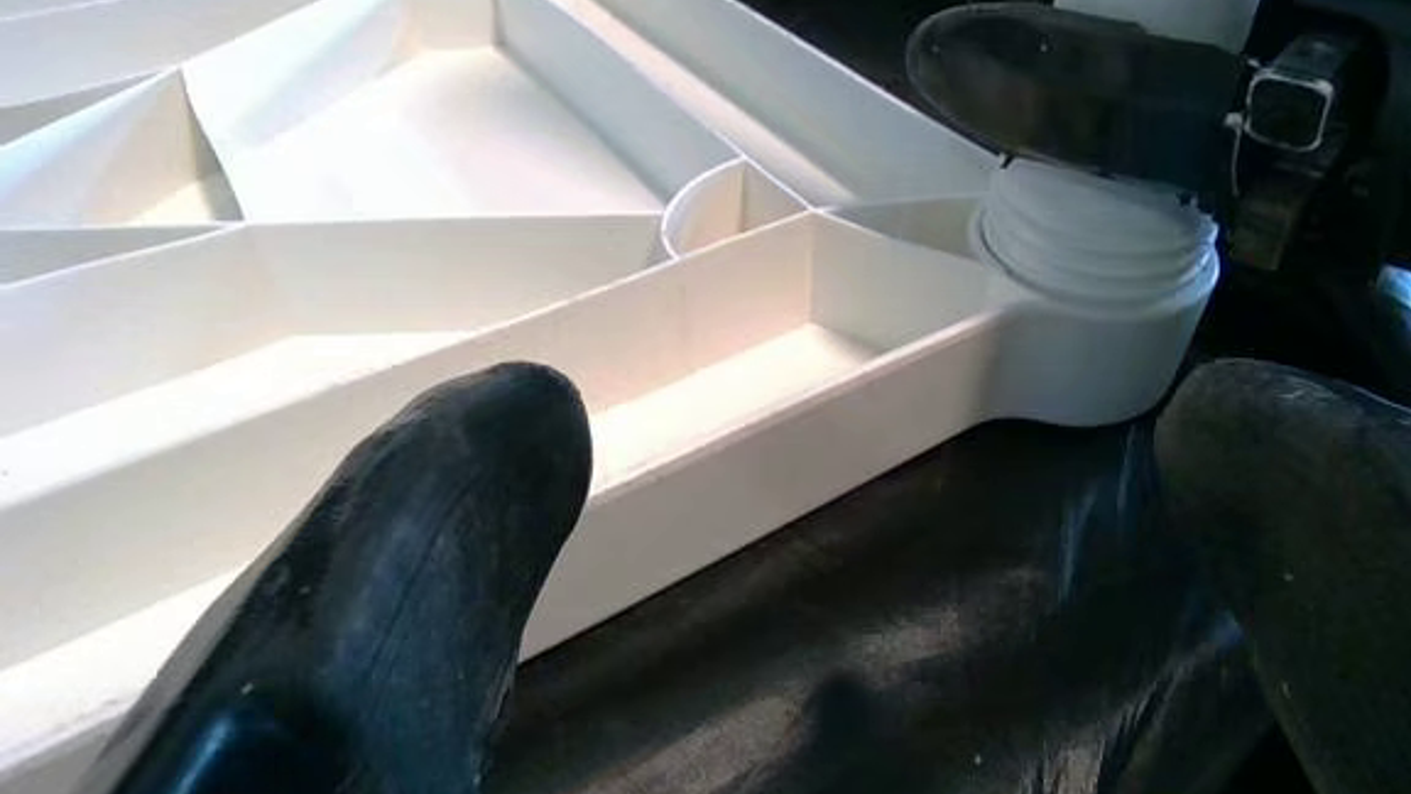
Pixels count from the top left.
the ribbed socket length ... 2 inches.
width across the ribbed socket ... 1 inch.
